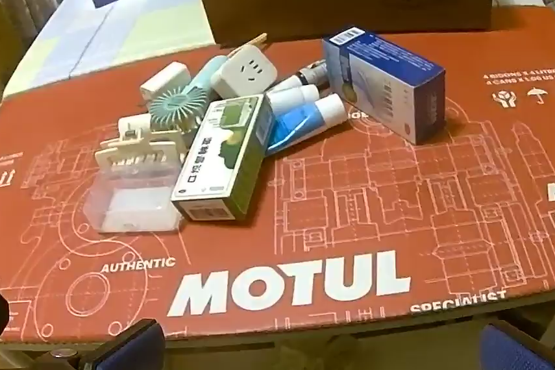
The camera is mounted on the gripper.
the on-screen vertical direction for getting the green box near (224, 161) to the blue box near (386, 80) is up
Which way the blue box near (386, 80) moves to reach the green box near (224, 161), left or right in the image: left.
